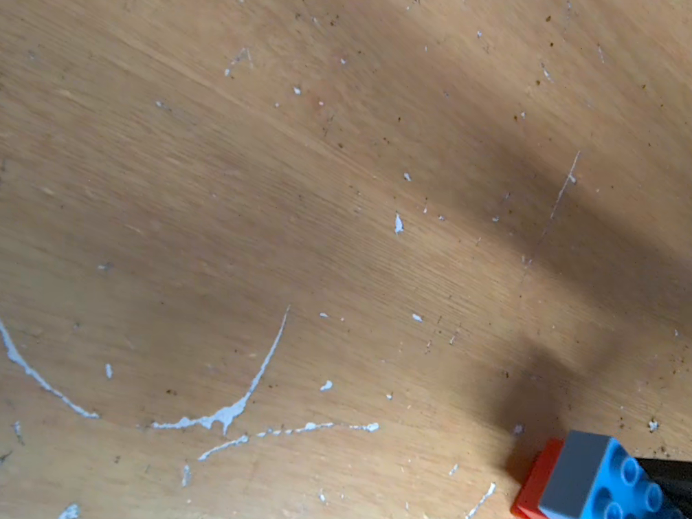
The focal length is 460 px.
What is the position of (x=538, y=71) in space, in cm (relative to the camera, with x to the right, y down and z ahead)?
(10.5, -9.5, 25.1)

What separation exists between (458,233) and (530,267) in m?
0.046

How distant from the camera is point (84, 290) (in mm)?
155

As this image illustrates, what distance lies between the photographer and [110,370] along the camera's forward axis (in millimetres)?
154

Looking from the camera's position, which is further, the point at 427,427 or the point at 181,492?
the point at 427,427

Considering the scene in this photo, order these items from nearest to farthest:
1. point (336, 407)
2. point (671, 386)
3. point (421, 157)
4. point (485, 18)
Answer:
point (336, 407) < point (421, 157) < point (485, 18) < point (671, 386)

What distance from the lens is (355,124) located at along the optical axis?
0.202 metres

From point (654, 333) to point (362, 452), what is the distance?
0.198 meters

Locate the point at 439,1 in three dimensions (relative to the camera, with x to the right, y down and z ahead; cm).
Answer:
(4.7, -11.5, 23.0)

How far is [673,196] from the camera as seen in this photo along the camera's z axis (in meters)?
0.286

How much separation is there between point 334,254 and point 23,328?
0.342 feet

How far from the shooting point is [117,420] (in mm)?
153

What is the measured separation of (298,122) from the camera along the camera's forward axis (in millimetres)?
192

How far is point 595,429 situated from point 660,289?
0.322 ft

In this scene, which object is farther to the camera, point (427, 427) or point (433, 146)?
point (433, 146)

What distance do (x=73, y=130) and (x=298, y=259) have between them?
0.082 metres

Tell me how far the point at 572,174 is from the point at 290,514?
21.4 centimetres

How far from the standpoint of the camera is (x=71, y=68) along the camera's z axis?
0.165 m

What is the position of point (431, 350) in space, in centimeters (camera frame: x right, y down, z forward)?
(3.9, 3.8, 20.0)

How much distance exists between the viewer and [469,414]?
0.664 feet

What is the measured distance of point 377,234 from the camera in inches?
7.80

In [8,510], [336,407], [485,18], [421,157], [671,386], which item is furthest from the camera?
[671,386]
